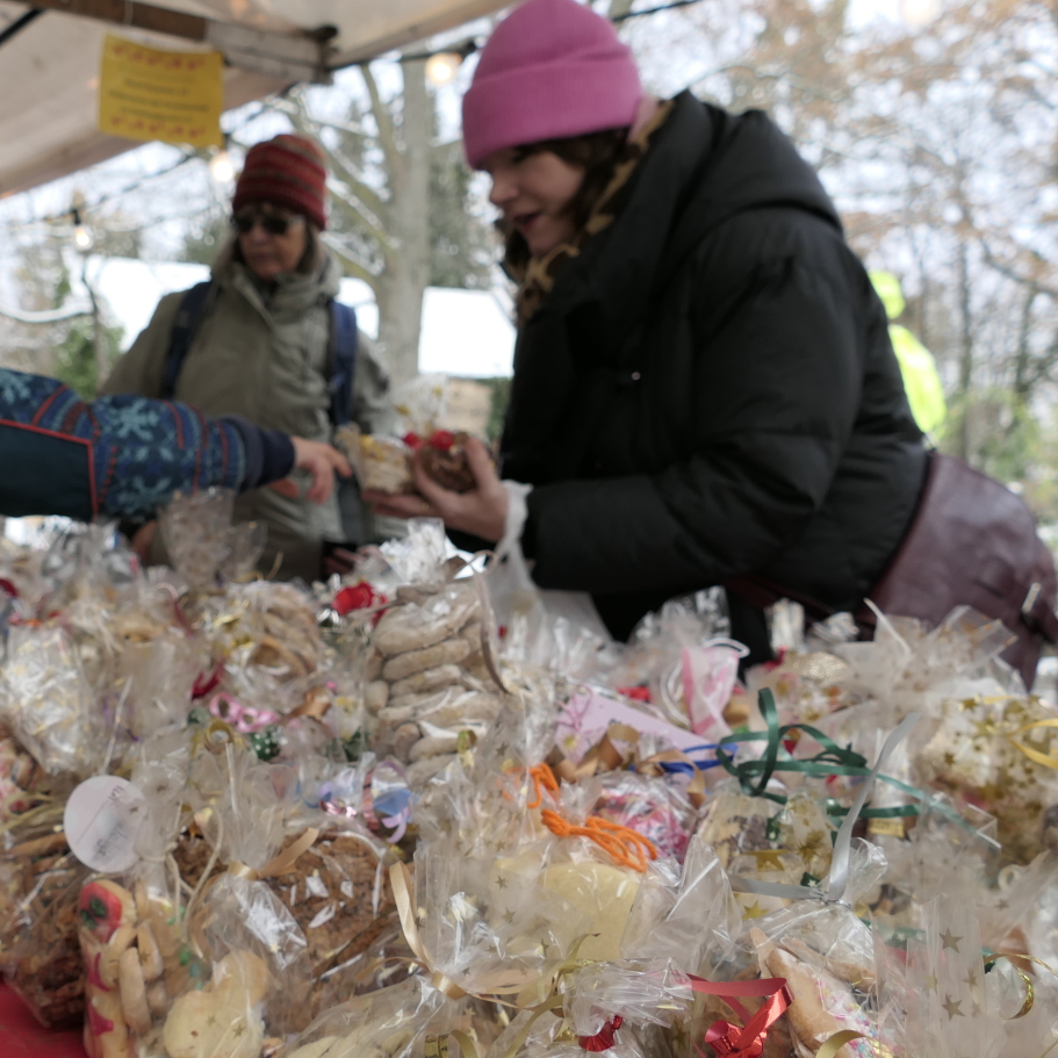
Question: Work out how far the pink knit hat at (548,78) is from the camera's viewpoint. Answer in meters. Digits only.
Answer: 1.55

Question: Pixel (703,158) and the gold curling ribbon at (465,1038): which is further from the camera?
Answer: pixel (703,158)

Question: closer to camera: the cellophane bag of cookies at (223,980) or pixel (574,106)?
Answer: cellophane bag of cookies at (223,980)

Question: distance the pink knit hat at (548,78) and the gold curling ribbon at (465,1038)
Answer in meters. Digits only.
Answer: 1.20

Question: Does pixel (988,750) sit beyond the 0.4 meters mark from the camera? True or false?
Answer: true

